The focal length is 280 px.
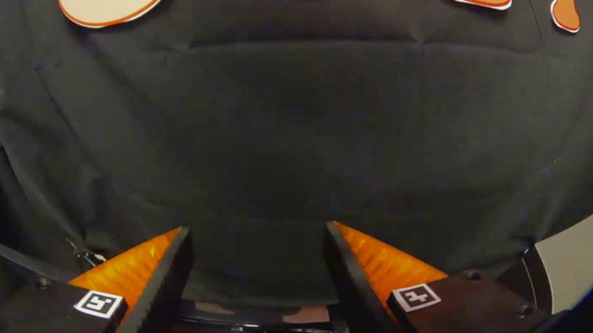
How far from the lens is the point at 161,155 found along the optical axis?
1.606ft

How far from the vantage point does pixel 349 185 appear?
51.2 cm

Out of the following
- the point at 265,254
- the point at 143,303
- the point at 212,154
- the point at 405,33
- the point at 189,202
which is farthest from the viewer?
the point at 265,254

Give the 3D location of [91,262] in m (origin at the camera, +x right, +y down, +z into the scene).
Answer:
(-0.584, 0.362, 0.617)

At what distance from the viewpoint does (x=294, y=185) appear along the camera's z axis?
51.5 centimetres

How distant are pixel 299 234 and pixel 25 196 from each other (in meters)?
0.691

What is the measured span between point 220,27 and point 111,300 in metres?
0.379

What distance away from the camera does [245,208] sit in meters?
0.566

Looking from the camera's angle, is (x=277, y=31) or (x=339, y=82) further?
(x=339, y=82)

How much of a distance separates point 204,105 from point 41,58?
396 millimetres

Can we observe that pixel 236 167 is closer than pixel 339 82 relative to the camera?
No

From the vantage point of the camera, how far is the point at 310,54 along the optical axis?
0.354m

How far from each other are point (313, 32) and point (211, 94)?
0.188 metres

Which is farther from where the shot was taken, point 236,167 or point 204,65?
point 236,167

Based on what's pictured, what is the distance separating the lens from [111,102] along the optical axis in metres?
0.413

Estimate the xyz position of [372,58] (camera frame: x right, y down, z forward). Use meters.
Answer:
(0.112, -0.170, 0.355)

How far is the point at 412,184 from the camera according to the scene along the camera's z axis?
51.1 centimetres

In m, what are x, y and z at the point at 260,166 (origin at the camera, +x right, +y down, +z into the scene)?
(-0.064, 0.001, 0.490)

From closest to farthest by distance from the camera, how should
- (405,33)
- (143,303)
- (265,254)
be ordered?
(143,303)
(405,33)
(265,254)

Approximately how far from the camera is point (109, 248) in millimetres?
648

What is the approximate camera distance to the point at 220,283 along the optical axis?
2.462 ft

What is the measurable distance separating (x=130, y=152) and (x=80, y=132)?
140mm

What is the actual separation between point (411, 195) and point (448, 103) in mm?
222
